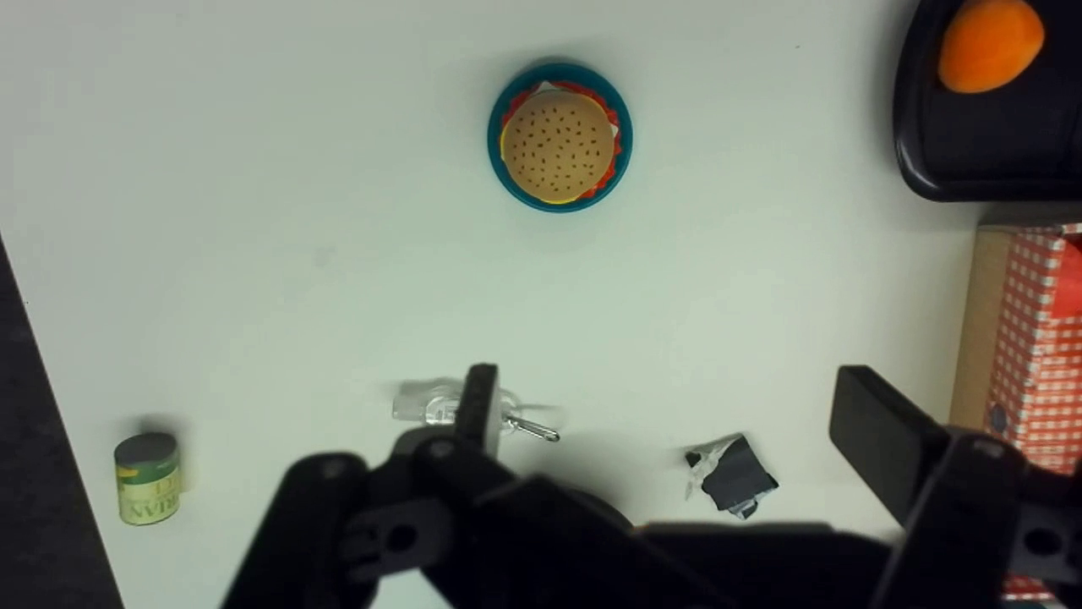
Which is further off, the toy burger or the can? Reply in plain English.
Of the two, the toy burger and the can, the farther is the can.

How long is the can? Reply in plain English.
The longest measurement of the can is around 0.075 m.

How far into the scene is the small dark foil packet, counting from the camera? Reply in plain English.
The camera sees the small dark foil packet at a depth of 0.519 m.

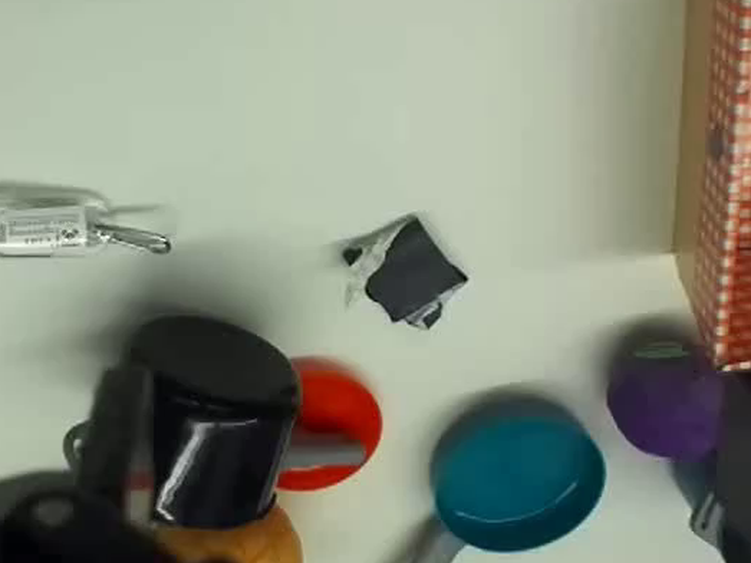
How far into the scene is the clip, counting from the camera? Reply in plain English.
The camera sees the clip at a depth of 0.630 m.

